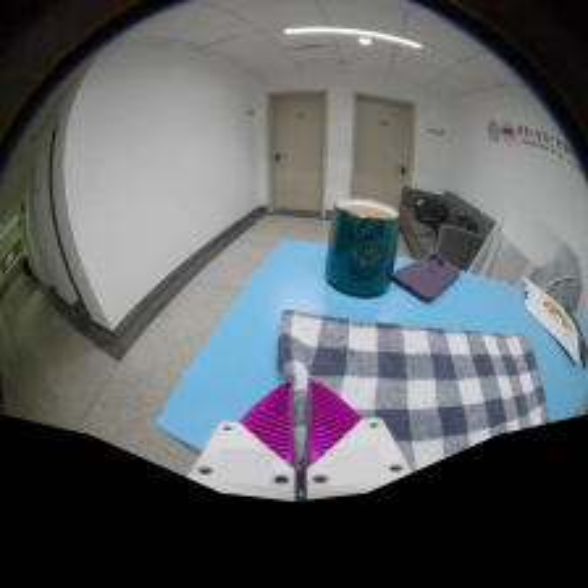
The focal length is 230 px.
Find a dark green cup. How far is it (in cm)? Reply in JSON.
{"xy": [363, 234], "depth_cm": 27.8}
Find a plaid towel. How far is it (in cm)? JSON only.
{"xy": [439, 392], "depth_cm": 17.6}
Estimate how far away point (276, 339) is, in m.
0.259
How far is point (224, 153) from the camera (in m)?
2.362
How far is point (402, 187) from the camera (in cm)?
283.8
